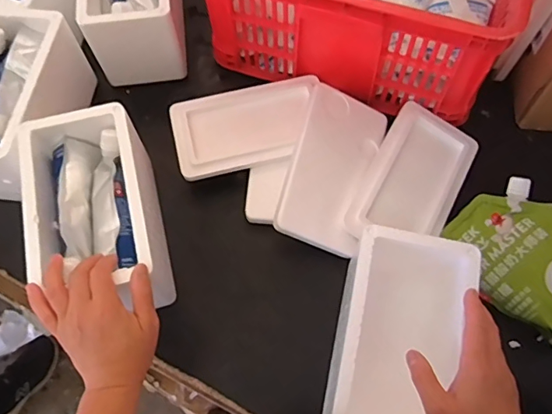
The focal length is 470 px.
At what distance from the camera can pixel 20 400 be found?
4.162ft

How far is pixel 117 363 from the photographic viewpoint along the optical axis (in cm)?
44.8

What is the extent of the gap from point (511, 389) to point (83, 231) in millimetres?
472

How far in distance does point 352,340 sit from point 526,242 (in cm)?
26.5

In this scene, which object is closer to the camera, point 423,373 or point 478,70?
point 423,373

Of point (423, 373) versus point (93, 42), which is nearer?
point (423, 373)

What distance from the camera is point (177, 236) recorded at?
64.6 cm

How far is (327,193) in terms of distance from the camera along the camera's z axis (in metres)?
0.61

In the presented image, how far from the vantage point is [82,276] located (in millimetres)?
473

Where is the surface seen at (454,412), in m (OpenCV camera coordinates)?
(0.153, 0.176, 0.402)

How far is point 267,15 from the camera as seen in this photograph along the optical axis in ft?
2.09

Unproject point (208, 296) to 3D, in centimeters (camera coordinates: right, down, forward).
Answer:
(-8.9, 11.8, 62.0)

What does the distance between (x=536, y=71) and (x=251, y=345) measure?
0.53m

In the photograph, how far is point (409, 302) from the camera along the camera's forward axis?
0.59 m

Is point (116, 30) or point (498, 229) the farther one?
point (116, 30)

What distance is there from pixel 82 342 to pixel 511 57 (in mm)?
678

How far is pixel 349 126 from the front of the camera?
2.165 ft

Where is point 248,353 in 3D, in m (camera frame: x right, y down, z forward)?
(-0.034, 0.186, 0.598)

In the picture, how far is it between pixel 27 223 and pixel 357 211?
0.38 metres

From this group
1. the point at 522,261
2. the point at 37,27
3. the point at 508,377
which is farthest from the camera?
the point at 37,27

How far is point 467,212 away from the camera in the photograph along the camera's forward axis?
612 millimetres

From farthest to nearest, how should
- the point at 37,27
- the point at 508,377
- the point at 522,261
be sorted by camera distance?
the point at 37,27
the point at 522,261
the point at 508,377

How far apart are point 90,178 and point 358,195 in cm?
34.1
